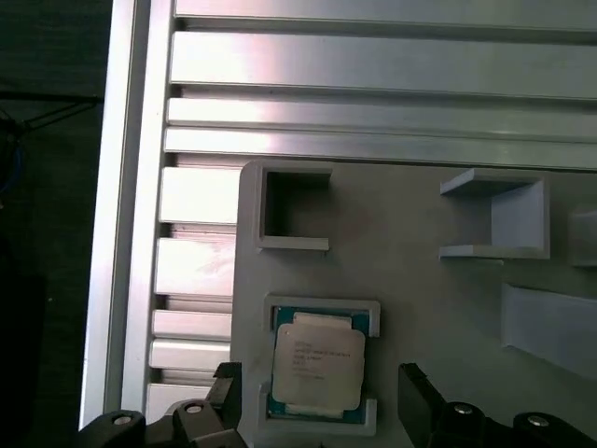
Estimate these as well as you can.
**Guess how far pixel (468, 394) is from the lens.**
19.0 cm

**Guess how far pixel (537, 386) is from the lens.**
19.0 cm

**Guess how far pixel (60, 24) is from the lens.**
111.2 cm

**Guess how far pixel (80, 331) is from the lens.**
102.7 cm

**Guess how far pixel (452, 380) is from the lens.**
19.1 cm

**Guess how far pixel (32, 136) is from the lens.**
107.6 cm

